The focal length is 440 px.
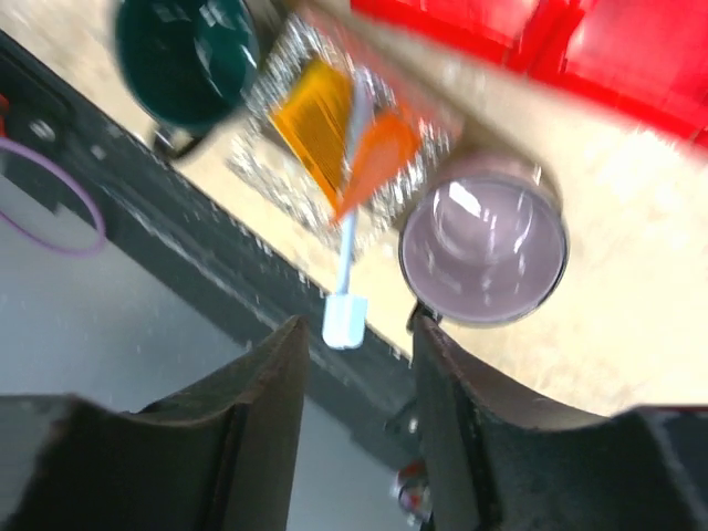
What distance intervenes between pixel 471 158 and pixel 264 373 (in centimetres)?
20.9

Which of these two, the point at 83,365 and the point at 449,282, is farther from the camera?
the point at 83,365

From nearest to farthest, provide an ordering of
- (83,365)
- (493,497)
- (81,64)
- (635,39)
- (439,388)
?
1. (493,497)
2. (439,388)
3. (635,39)
4. (81,64)
5. (83,365)

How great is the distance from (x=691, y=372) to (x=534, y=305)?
0.217m

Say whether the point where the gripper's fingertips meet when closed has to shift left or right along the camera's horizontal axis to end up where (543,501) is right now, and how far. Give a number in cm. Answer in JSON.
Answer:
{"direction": "right", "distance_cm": 2.1}

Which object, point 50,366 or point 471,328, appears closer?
point 471,328

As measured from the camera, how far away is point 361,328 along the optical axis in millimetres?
232

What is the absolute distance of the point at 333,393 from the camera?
0.443 m

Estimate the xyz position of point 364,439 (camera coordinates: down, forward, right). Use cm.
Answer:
(17.7, 45.9, 0.2)

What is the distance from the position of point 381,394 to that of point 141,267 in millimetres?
272

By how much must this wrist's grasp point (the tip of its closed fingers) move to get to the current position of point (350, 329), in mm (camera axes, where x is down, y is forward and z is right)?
(12, 79, -5)

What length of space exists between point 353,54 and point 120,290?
36.7 cm

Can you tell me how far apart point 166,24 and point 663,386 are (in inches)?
18.11

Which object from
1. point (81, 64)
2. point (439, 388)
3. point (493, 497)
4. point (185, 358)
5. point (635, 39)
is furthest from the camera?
point (185, 358)

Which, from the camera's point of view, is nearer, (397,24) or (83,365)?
(397,24)

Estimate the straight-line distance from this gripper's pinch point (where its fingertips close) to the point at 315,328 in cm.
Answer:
27.4

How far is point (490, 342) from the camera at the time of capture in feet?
1.263

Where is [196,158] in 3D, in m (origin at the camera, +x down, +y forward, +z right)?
(-0.099, 0.380, -0.146)

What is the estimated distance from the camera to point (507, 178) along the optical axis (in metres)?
0.217

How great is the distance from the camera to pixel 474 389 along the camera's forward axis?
0.082 metres

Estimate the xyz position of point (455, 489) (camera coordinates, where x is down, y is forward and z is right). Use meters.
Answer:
(0.038, 0.076, 0.016)

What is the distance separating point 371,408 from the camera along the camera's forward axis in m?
0.440

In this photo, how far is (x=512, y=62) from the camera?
0.259 m

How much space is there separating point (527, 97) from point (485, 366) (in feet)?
0.860

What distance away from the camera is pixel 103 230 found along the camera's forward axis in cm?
41.2

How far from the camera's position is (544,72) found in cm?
25.5

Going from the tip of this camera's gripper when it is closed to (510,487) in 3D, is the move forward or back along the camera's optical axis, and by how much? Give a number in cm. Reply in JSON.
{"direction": "back", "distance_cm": 9.4}
